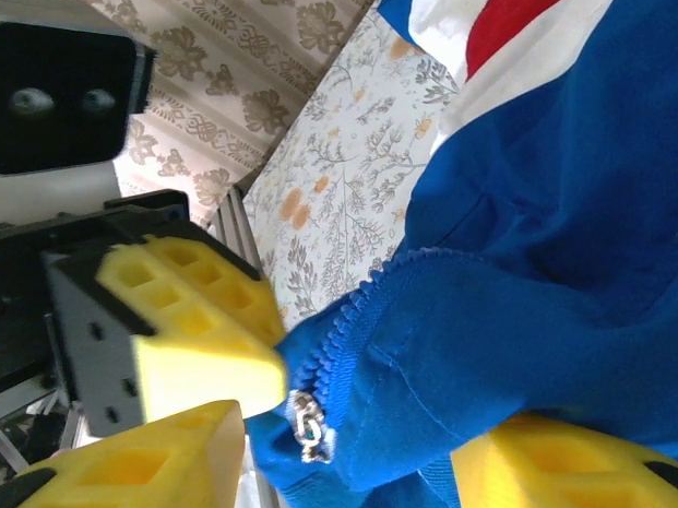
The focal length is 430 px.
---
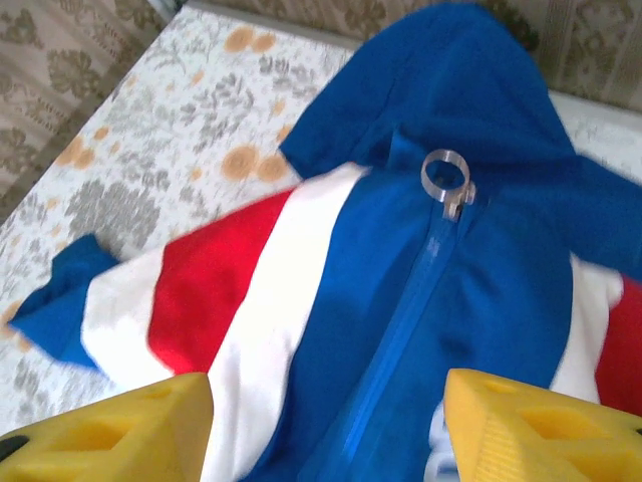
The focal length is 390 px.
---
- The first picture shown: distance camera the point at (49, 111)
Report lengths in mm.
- approximately 117mm
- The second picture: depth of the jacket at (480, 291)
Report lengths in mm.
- approximately 170mm
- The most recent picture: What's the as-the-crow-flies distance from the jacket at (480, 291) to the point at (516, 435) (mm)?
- approximately 114mm
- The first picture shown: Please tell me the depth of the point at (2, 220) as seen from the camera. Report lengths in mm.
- approximately 133mm
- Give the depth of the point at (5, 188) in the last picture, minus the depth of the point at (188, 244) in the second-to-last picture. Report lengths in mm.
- 411mm
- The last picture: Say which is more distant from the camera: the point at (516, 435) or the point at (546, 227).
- the point at (546, 227)
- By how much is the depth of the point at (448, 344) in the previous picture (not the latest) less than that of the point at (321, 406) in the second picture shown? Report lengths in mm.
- 153mm
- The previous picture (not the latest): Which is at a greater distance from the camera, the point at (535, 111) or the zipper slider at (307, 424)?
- the point at (535, 111)
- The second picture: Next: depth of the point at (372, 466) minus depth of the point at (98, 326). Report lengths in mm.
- approximately -120mm
